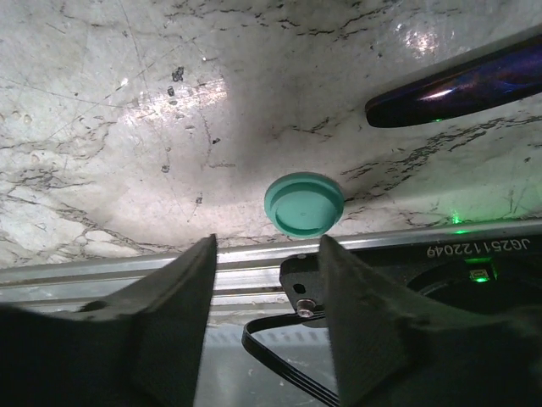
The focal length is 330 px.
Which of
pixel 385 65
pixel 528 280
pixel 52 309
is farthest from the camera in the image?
pixel 52 309

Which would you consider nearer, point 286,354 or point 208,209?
point 208,209

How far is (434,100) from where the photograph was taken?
4.32 inches

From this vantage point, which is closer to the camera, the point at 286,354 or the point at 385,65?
the point at 385,65

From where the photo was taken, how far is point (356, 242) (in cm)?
17.3

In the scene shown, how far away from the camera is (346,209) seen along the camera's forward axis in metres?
0.158

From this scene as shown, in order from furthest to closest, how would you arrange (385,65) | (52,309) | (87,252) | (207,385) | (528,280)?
(207,385) → (52,309) → (87,252) → (528,280) → (385,65)

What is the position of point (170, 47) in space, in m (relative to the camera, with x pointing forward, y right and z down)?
(0.111, -0.034, -0.053)

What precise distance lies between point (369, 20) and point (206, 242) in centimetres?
9.5

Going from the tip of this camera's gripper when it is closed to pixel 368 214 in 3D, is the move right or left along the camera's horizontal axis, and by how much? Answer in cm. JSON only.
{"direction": "right", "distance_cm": 5.1}

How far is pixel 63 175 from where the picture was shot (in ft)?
0.527

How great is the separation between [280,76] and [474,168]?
0.087 meters

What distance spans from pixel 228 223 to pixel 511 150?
12.8 cm

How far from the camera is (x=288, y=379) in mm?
155

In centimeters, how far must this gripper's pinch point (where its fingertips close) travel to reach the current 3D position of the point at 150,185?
6.1

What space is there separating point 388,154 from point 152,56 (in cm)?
9.5

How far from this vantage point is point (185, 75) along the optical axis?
0.387ft

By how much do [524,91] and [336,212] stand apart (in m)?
0.080

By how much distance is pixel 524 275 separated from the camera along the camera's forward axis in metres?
0.156

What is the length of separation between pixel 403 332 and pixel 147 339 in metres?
0.047

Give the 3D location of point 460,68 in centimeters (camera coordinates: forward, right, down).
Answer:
(10.5, 6.0, -4.4)

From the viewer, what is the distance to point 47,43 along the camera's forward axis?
4.52 inches

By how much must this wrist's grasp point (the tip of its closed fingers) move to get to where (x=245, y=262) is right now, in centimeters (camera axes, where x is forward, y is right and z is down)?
(5.0, -1.1, 1.6)

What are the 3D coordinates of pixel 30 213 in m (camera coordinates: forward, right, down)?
(0.185, -0.136, 0.004)

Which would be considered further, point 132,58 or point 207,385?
point 207,385

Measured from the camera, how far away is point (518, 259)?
0.153 meters

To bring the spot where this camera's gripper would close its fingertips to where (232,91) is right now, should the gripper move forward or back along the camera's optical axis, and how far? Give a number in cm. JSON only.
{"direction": "back", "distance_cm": 2.8}
